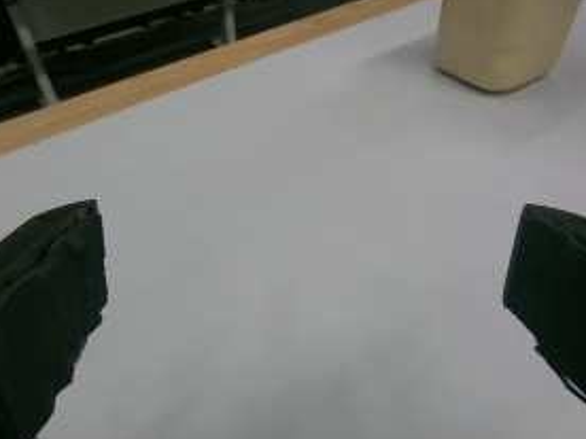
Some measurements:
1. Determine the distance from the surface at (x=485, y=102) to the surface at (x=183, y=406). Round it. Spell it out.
thirty-three centimetres
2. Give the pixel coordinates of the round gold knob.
round gold knob not visible
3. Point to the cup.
(x=510, y=20)
